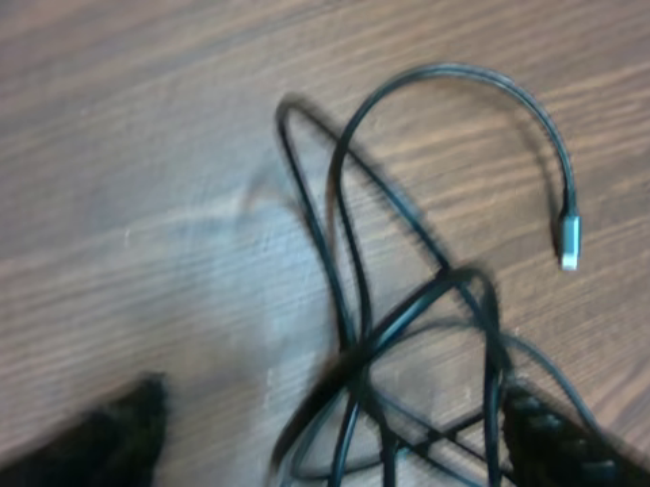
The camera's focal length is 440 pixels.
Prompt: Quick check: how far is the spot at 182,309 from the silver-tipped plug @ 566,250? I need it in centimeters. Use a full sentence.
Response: Taking depth into account, the spot at 182,309 and the silver-tipped plug @ 566,250 are 20.2 centimeters apart.

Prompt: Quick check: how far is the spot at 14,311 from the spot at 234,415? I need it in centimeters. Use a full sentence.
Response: Taking depth into account, the spot at 14,311 and the spot at 234,415 are 9.9 centimeters apart.

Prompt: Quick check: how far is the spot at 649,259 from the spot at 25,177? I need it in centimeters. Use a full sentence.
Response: Taking depth into account, the spot at 649,259 and the spot at 25,177 are 33.1 centimeters apart.

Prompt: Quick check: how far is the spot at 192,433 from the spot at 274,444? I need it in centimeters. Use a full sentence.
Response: Taking depth into account, the spot at 192,433 and the spot at 274,444 are 3.5 centimeters apart.

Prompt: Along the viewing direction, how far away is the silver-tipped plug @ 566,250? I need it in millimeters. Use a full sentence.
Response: From the lens, the silver-tipped plug @ 566,250 is about 237 millimeters away.

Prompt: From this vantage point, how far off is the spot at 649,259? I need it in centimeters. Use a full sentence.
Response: From the viewpoint of this photo, the spot at 649,259 is 25.4 centimeters away.

